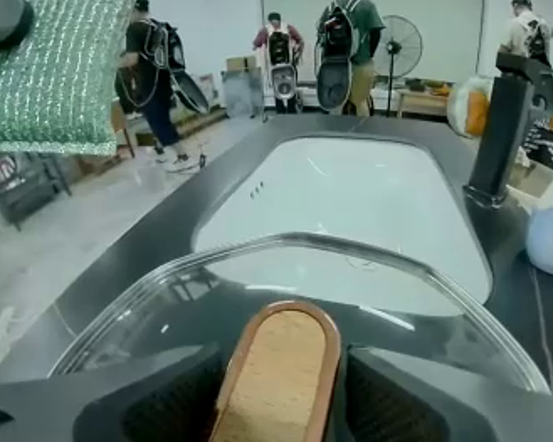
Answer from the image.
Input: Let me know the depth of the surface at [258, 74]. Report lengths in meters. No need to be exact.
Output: 3.78 m.
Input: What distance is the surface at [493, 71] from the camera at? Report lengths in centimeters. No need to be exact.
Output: 264 cm.
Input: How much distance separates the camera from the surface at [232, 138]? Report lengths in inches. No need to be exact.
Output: 122 in.
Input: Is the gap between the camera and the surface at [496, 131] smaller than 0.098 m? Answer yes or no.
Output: No.
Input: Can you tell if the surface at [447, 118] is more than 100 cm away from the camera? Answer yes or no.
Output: Yes.
